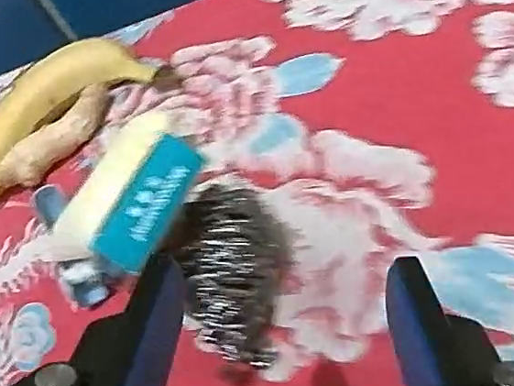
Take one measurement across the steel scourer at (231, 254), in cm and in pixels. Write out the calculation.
Real size ≈ 7.8 cm
Opposite edges: (213, 182), (262, 370)
Apparent size = √((262 - 213)² + (370 - 182)²) = 194 px
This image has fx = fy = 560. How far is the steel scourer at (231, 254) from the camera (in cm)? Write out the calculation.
Depth = focal length × real size / apparent size = 560 × 7.8 / 194 = 22.5 cm
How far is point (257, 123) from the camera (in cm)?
30.0
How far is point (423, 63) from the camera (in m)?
0.282
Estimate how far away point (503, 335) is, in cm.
17.9
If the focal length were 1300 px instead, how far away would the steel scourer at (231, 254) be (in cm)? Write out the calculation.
Depth = focal length × real size / apparent size = 1300 × 7.8 / 194 = 52.3 cm
